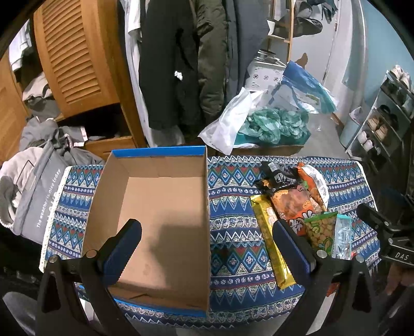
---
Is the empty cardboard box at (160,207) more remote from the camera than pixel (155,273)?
yes
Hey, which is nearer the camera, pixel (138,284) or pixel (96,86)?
pixel (138,284)
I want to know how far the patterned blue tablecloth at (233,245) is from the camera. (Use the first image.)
29.5 centimeters
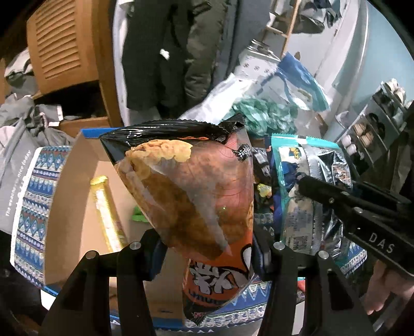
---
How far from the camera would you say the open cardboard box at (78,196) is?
24.2 centimeters
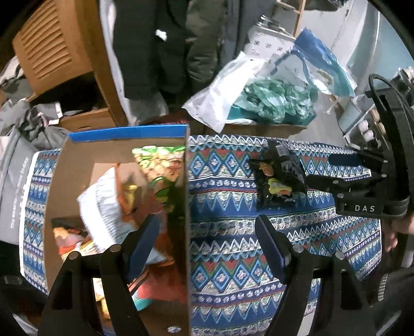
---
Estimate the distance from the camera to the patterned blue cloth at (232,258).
23.3 centimeters
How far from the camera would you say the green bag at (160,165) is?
22.5 centimeters
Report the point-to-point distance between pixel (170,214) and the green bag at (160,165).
7.7 centimeters
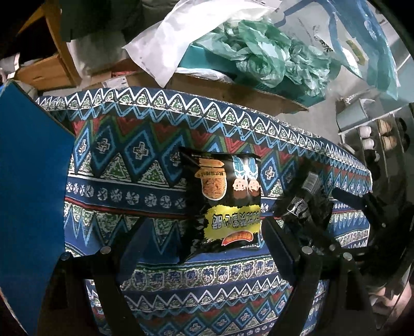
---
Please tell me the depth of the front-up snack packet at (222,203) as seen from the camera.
12.6 centimeters
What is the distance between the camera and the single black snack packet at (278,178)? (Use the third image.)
26.8 centimeters
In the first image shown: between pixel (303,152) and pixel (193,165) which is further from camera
pixel (303,152)
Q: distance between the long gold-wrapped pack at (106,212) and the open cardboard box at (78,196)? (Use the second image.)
7.8 centimeters
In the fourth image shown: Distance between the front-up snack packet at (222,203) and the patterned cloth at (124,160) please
9.1 centimeters
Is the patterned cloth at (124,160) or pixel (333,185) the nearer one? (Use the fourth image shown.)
the patterned cloth at (124,160)
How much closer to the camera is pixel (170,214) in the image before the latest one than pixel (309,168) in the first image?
11.4 centimeters
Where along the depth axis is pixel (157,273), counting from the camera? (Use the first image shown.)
27.6 centimeters
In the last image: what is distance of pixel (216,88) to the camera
26.8 centimeters
